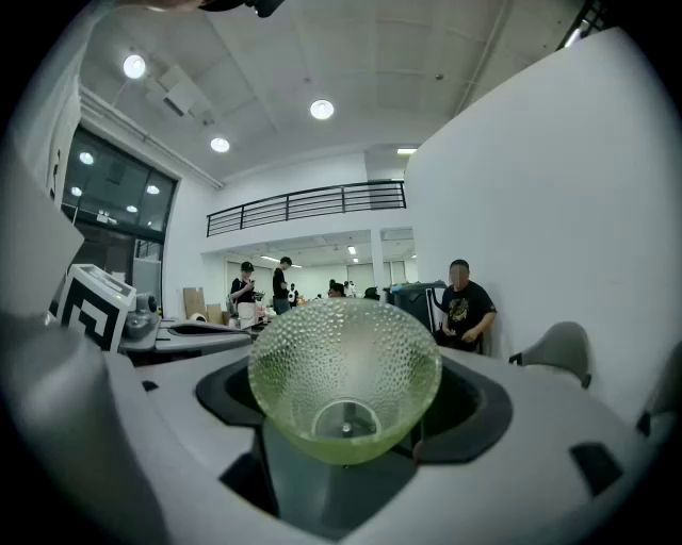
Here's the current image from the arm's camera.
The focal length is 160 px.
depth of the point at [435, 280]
roughly 2.5m
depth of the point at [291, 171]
roughly 4.3m
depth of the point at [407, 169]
roughly 3.3m
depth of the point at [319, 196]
roughly 4.0m
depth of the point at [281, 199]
roughly 4.2m
